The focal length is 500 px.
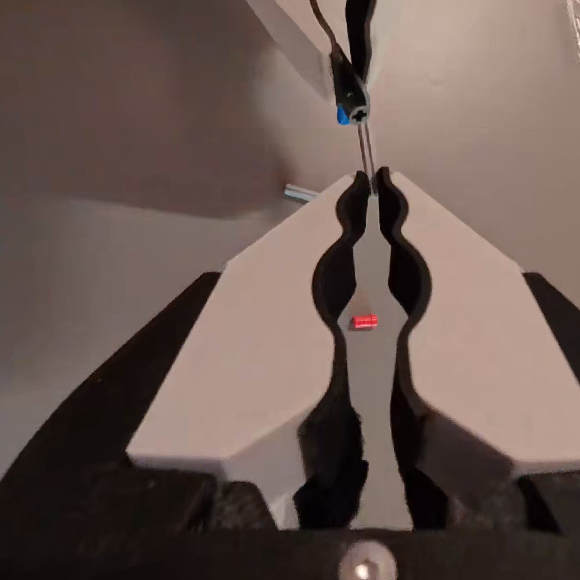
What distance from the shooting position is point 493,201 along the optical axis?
0.715 ft

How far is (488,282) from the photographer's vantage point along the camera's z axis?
0.088 m

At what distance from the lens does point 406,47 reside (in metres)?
0.208

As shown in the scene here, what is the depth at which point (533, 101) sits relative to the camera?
0.707ft

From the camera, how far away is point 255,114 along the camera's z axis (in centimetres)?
20.5

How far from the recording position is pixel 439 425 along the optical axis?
0.227ft

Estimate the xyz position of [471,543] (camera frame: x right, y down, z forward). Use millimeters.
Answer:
(19, 25, 53)

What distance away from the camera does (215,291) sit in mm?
94

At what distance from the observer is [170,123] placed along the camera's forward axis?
0.203 meters

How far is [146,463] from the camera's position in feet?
0.232
